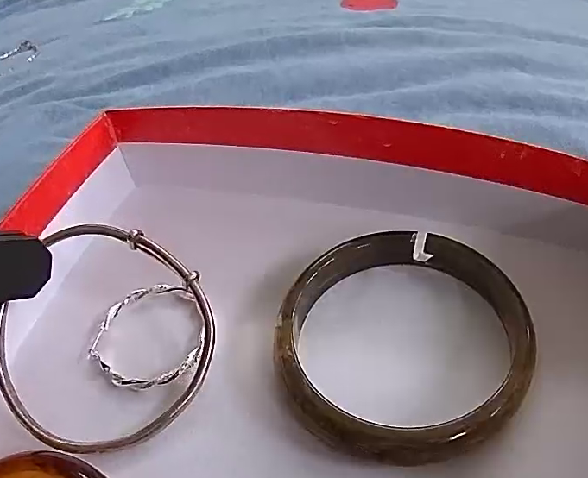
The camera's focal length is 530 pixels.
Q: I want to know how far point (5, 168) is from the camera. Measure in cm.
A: 24 cm, roughly.
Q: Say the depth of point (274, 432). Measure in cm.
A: Somewhere near 13 cm.
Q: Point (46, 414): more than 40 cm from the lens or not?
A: No
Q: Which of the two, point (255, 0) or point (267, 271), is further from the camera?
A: Probably point (255, 0).
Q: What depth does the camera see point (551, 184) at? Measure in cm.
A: I'd estimate 15 cm.
